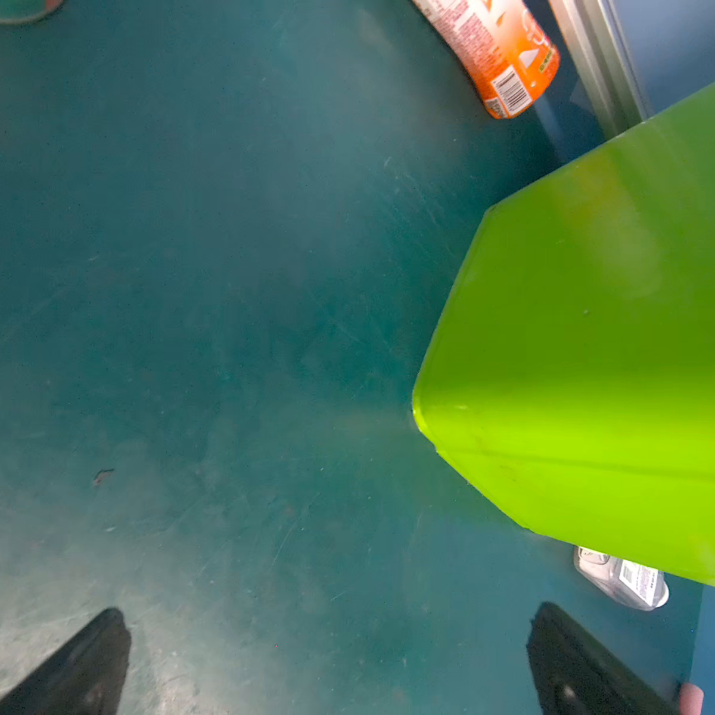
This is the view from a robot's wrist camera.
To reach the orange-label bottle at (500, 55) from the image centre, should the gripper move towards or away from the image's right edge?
towards
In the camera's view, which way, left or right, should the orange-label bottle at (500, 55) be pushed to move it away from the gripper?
right
